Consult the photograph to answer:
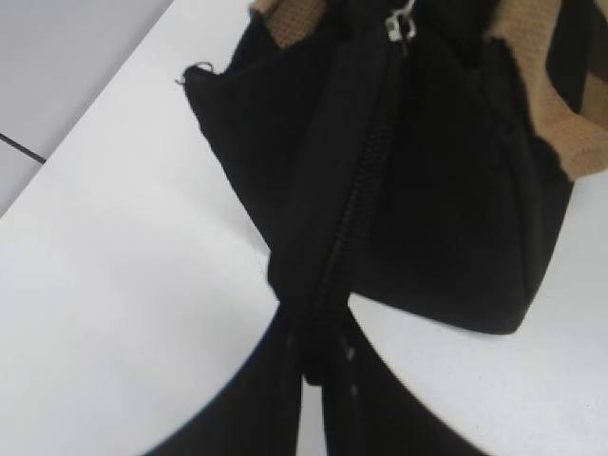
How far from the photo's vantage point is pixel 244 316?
28.1cm

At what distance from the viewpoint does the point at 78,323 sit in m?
0.32

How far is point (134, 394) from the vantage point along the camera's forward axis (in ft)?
0.94

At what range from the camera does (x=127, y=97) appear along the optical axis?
0.38 metres

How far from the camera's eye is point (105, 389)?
29.5cm

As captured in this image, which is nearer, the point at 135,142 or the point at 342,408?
the point at 342,408

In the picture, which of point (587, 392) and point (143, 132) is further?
point (143, 132)

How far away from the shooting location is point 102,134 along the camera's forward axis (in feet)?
1.19

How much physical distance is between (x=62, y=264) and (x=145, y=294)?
0.08 meters

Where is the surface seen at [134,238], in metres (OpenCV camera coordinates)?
(-0.119, 0.017, 0.322)

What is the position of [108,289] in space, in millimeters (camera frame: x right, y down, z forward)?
(-134, 50, 317)

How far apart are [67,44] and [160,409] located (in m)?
0.29

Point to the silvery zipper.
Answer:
(400, 23)

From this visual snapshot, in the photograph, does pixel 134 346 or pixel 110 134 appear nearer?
pixel 134 346

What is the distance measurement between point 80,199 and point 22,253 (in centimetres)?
5.9

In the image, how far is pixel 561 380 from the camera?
222mm

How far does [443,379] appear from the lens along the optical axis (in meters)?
0.24

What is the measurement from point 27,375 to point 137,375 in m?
0.09
